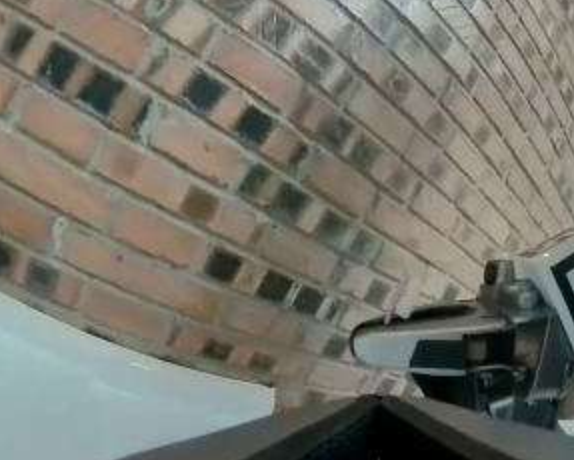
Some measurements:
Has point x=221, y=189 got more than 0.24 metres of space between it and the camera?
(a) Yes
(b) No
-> (a) Yes
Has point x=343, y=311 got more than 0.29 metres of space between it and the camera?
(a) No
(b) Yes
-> (b) Yes
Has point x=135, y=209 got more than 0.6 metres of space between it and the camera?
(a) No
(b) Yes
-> (a) No
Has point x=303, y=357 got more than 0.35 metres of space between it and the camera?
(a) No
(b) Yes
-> (b) Yes
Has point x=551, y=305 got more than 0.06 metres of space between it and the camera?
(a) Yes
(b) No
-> (a) Yes
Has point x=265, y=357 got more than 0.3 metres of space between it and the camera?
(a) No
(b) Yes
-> (b) Yes
